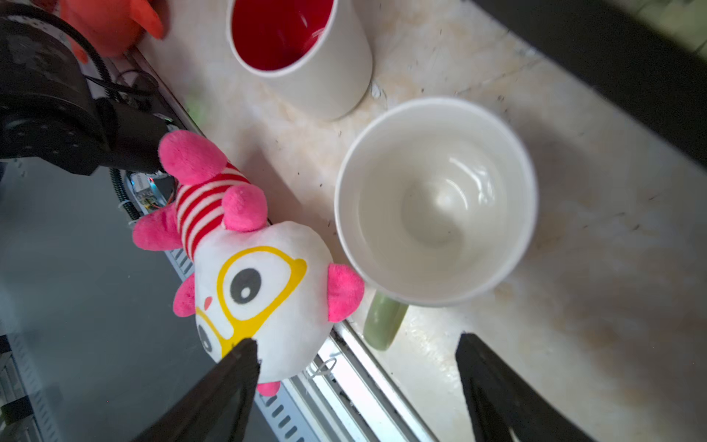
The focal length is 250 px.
The TCP, moving up or down in the tool frame to center on the mug seen at (435, 198), needs to go 1.2 cm up.
In the pointing direction, the distance still to close between the jaws and the mug seen at (435, 198) is 11.5 cm.
The lateral correction needed for the mug seen at (435, 198) is to the right.
